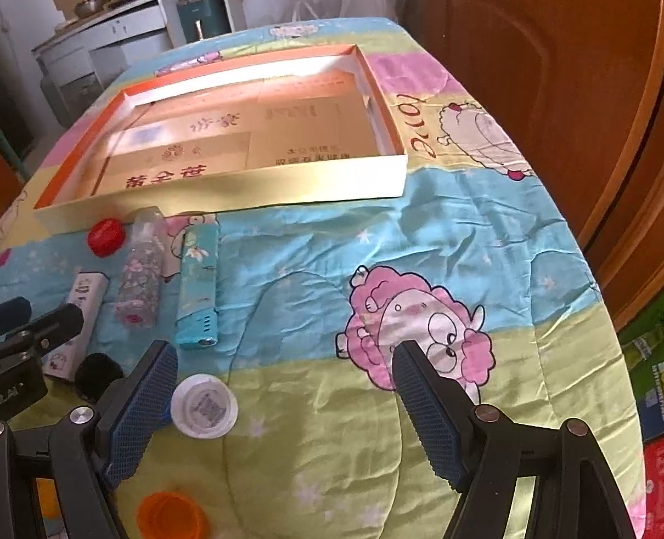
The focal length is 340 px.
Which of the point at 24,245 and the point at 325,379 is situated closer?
the point at 325,379

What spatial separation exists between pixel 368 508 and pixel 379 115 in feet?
0.861

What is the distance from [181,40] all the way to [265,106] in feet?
5.340

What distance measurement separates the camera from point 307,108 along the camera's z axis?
0.283 metres

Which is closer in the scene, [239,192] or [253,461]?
[253,461]

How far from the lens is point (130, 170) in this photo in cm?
25.6

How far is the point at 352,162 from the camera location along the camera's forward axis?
0.193 metres

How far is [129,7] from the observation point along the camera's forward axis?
1.036 m

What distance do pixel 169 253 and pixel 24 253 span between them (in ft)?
0.558

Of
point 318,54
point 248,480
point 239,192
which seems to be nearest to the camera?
point 248,480

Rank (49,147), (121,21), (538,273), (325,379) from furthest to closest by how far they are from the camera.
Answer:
1. (49,147)
2. (121,21)
3. (538,273)
4. (325,379)

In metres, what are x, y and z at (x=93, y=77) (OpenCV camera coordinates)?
(-1.323, -1.099, 1.333)

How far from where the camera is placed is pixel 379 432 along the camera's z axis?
0.449ft

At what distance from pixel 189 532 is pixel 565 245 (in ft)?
0.878

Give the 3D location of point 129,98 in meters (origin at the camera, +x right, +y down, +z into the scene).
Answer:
(-0.253, -0.219, 0.335)

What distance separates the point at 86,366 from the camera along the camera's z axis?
0.146m

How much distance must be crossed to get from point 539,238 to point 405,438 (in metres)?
0.151

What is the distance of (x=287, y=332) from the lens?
16.6 cm

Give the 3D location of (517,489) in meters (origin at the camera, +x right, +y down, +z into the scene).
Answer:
(0.089, 0.100, 0.114)

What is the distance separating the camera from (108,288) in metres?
0.189

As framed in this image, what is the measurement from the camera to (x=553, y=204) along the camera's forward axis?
212 millimetres

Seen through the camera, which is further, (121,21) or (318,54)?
(121,21)
